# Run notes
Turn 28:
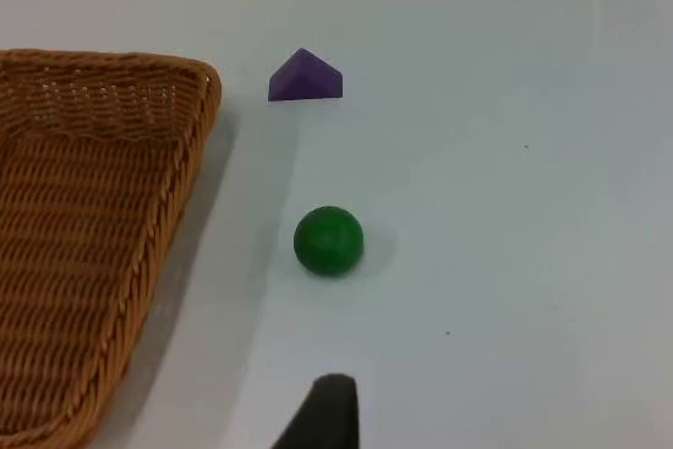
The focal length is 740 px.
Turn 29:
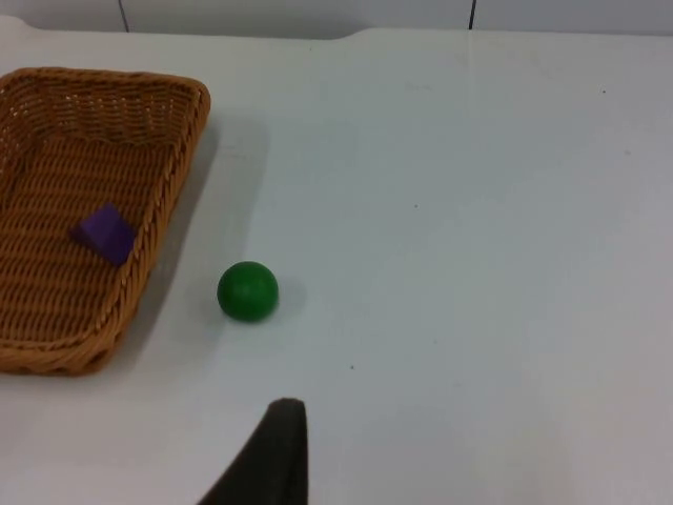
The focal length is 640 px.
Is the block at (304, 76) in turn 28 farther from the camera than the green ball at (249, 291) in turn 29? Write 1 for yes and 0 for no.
1
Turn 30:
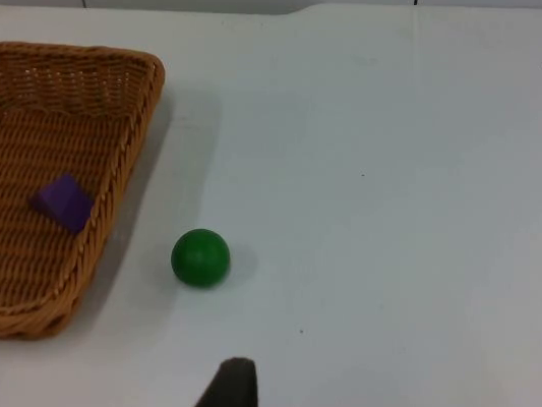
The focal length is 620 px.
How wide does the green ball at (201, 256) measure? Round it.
4 cm
